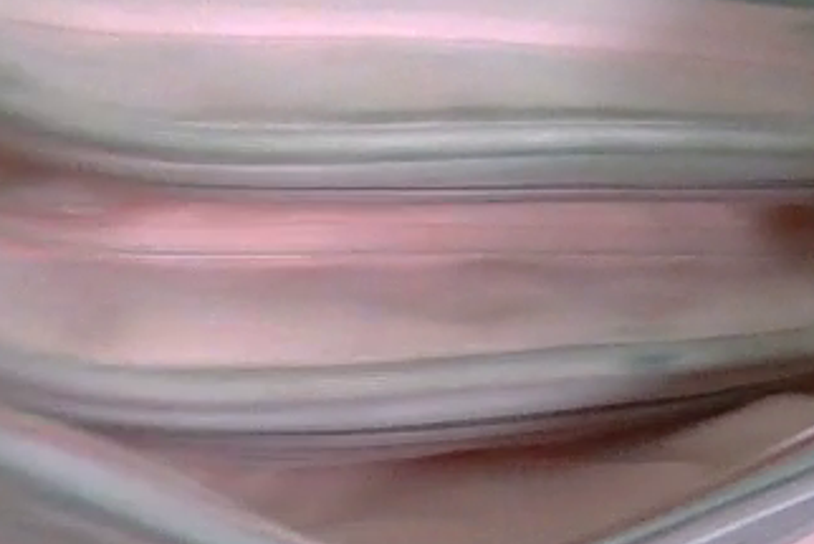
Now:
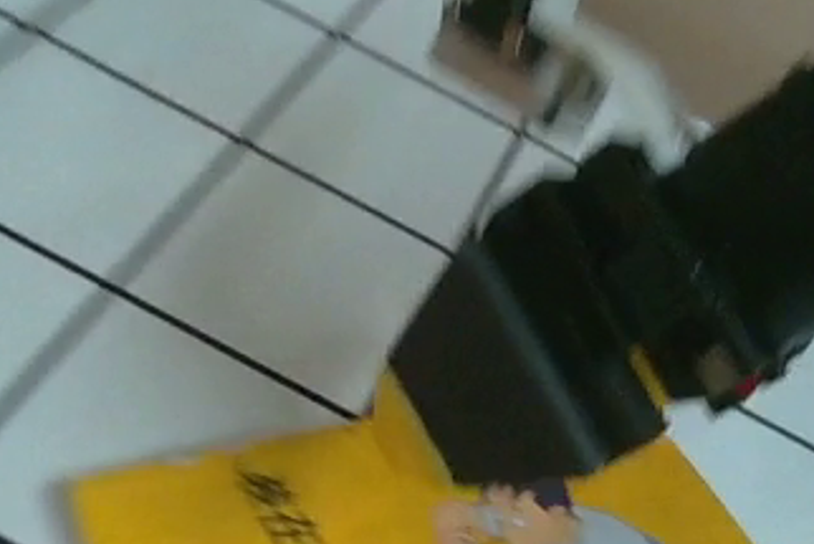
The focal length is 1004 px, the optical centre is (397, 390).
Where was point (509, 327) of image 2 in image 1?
out of view
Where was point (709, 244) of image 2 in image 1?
out of view
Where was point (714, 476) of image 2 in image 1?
out of view
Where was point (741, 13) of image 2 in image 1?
out of view
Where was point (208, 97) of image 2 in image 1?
out of view
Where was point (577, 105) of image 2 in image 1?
out of view
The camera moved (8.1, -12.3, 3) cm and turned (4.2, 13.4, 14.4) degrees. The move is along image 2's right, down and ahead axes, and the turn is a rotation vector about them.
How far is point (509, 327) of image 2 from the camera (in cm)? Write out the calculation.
Same point in image 1: out of view, so can't triangulate
Estimated depth ≈ 21.8 cm
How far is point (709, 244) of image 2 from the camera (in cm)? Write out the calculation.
Same point in image 1: out of view, so can't triangulate
Estimated depth ≈ 22.3 cm
